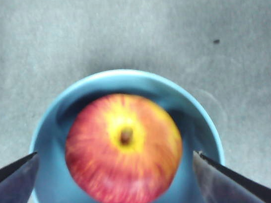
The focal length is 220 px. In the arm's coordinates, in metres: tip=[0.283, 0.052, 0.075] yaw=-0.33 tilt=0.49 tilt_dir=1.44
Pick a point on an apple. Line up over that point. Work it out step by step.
Apple: at (124, 150)
Going straight down, the gripper lands at: (118, 158)
Error right in the picture ≈ 0.004 m
Error up in the picture ≈ 0.004 m
Picture right, in the arm's axes = (cos(yaw), sin(yaw)) = (cos(-0.33), sin(-0.33)) = (0.946, -0.324)
Picture up, in the arm's axes = (-sin(yaw), cos(yaw)) = (0.324, 0.946)
Move = error right · picture right + error up · picture up = 0.004 · (0.946, -0.324) + 0.004 · (0.324, 0.946) = (0.005, 0.002) m
Target = tip + move = (0.283, 0.052) + (0.005, 0.002) = (0.288, 0.054) m
Length of the move = √(0.005² + 0.002²) = 0.005 m
Lined up before the move (within 0.02 m)? 0.005 < 0.02, so yes
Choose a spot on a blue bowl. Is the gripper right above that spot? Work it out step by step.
Blue bowl: at (55, 130)
Going straight down, the gripper lands at: (118, 158)
Error right in the picture ≈ -0.047 m
Error up in the picture ≈ 0.017 m
Picture right, in the arm's axes = (cos(yaw), sin(yaw)) = (cos(-0.33), sin(-0.33)) = (0.946, -0.324)
Picture up, in the arm's axes = (-sin(yaw), cos(yaw)) = (0.324, 0.946)
Move = error right · picture right + error up · picture up = -0.047 · (0.946, -0.324) + 0.017 · (0.324, 0.946) = (-0.039, 0.031) m
Target = tip + move = (0.283, 0.052) + (-0.039, 0.031) = (0.244, 0.083) m
Length of the move = √((-0.039)² + 0.031²) = 0.050 m
Lined up (within 0.02 m)? 0.050 ≥ 0.02, so no
